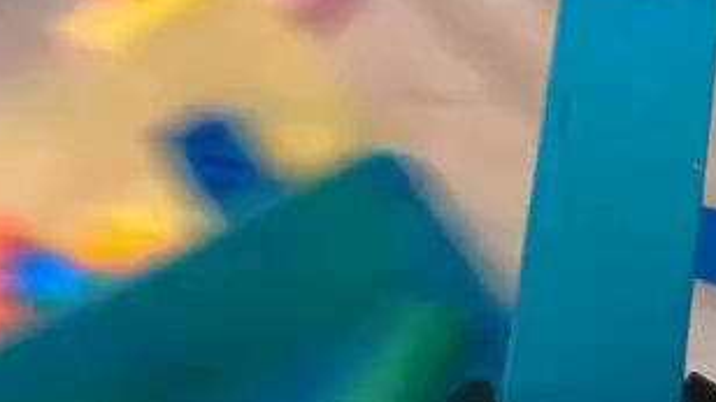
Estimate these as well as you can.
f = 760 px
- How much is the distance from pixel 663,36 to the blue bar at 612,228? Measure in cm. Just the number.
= 2.8
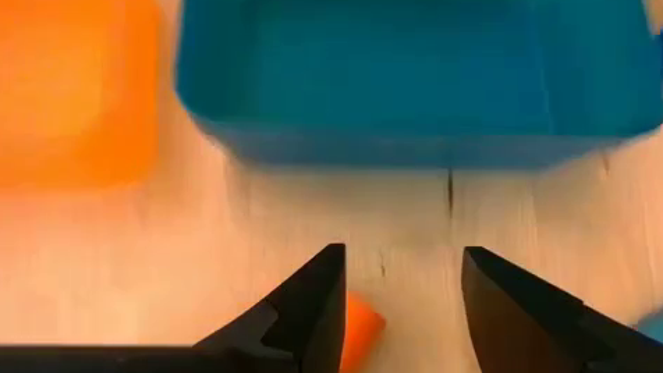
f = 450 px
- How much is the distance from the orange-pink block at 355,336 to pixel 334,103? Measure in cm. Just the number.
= 11.2
